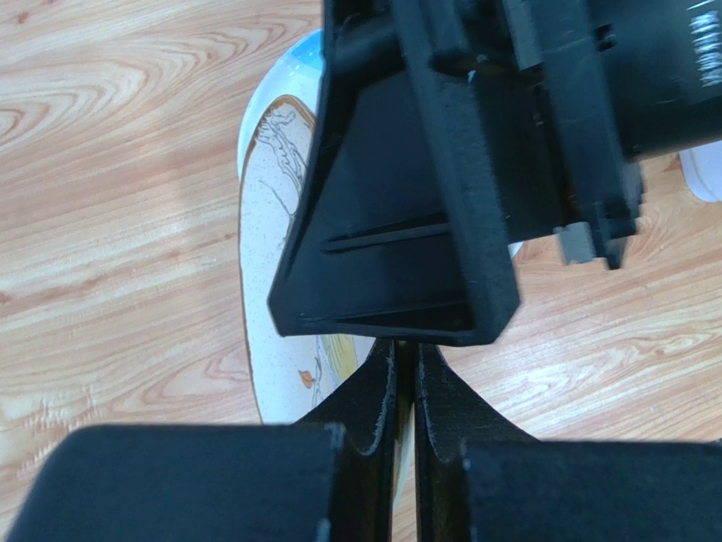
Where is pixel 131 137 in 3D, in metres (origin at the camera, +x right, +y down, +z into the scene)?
(-0.156, -0.091, 0.350)

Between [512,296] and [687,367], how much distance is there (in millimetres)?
320

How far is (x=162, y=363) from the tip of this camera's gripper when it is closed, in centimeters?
24.0

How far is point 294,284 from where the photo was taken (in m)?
0.141

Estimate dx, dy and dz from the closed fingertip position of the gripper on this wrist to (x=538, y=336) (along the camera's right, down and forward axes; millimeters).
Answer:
(112, 26, 188)

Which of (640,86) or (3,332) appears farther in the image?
(3,332)

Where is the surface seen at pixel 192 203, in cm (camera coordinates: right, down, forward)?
(-11.4, -4.6, 34.5)

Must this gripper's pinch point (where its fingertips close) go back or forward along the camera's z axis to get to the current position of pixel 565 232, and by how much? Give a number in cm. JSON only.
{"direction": "back", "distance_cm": 4.3}

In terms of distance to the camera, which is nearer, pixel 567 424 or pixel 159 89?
pixel 567 424

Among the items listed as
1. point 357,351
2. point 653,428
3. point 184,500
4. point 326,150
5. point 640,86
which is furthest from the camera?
point 653,428

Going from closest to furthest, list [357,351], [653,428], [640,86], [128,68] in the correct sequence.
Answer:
1. [640,86]
2. [357,351]
3. [653,428]
4. [128,68]

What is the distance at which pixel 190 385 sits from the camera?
33.4cm

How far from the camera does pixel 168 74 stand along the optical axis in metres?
0.354

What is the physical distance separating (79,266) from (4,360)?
0.246 feet

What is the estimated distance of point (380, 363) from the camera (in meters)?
0.109

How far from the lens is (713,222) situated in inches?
13.51

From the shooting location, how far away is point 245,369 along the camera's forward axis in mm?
335

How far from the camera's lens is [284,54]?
0.336 meters

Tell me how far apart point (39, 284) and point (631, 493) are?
385mm

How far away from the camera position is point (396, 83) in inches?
4.01

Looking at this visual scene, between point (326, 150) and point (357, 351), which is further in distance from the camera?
point (357, 351)

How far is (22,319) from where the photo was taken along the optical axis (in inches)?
13.33

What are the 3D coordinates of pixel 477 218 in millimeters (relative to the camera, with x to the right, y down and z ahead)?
(22, -10, 91)

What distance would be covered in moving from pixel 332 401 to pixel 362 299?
0.042 m

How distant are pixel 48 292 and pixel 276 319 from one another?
26.2 centimetres

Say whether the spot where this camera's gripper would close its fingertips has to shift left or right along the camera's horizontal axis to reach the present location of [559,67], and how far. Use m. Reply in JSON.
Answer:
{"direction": "right", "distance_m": 0.025}

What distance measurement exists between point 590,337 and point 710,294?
0.331 ft
